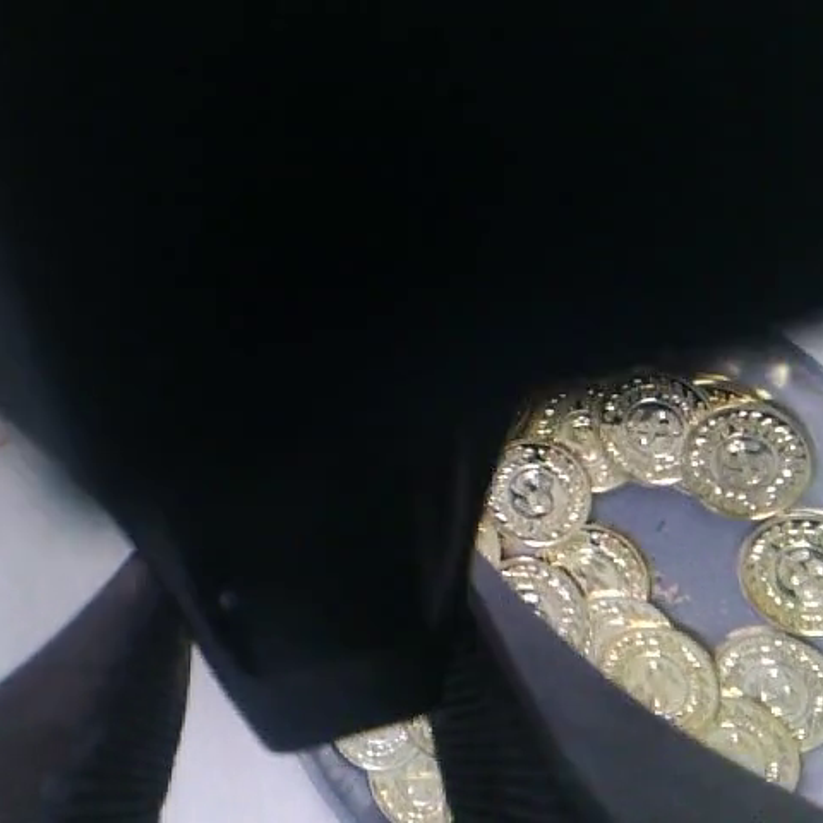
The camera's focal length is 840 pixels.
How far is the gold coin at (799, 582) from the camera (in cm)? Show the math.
Actual size: about 3.6 cm
Edge pixels: (799, 510), (799, 635)
Size in pixels = 635 - 510 = 125 px
Depth = focal length * actual size / size in pixels = 840 * 3.6 / 125 = 24.2 cm
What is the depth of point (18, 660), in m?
0.353
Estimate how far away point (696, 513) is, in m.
0.254
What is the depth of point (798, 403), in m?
0.243
